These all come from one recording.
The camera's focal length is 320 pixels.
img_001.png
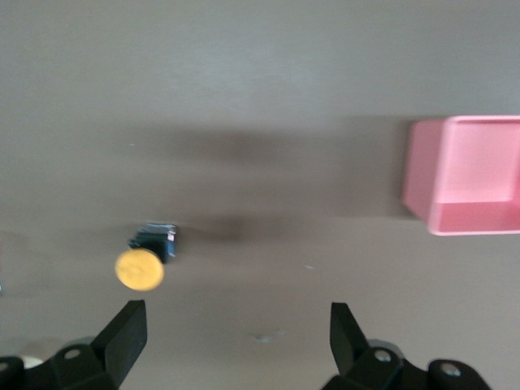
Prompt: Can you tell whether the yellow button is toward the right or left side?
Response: left

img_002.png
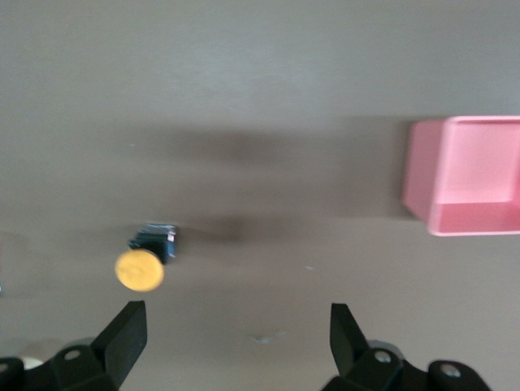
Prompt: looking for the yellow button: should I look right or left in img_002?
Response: left

